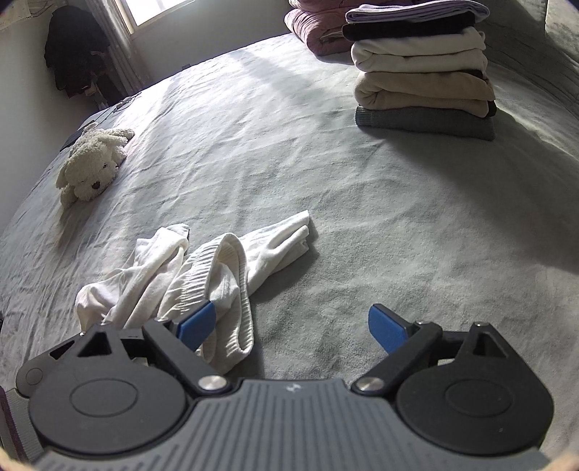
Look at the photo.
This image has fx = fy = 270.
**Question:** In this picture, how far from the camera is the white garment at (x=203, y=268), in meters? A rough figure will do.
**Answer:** 0.20 m.

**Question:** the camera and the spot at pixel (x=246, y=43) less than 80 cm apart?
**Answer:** No.

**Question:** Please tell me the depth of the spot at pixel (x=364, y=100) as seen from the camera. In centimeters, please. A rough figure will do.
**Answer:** 31 cm.

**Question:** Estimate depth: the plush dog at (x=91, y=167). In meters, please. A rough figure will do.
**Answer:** 0.42 m.

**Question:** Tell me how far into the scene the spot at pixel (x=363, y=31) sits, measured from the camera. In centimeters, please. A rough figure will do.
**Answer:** 24 cm.

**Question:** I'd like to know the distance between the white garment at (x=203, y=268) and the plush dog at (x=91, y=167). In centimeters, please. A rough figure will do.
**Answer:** 44 cm.

